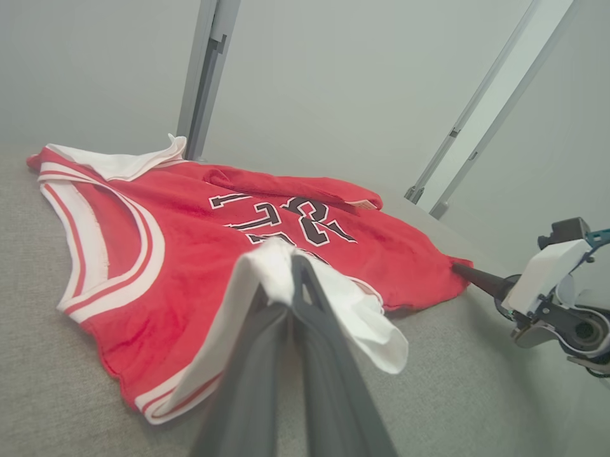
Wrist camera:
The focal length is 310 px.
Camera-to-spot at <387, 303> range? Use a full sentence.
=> The camera sees the spot at <387, 303> at a depth of 27.8 cm.
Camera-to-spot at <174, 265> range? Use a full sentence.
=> The camera sees the spot at <174, 265> at a depth of 20.4 cm.
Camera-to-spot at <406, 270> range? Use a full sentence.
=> The camera sees the spot at <406, 270> at a depth of 34.4 cm.
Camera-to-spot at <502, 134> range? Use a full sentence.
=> The camera sees the spot at <502, 134> at a depth of 108.5 cm.
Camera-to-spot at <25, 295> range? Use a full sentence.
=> The camera sees the spot at <25, 295> at a depth of 16.4 cm.
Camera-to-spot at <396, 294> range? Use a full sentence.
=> The camera sees the spot at <396, 294> at a depth of 29.6 cm.
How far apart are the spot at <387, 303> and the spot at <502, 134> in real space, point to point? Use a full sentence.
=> The distance from the spot at <387, 303> to the spot at <502, 134> is 107.9 cm.
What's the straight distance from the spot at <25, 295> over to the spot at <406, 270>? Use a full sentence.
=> The spot at <25, 295> and the spot at <406, 270> sit about 32.4 cm from each other.
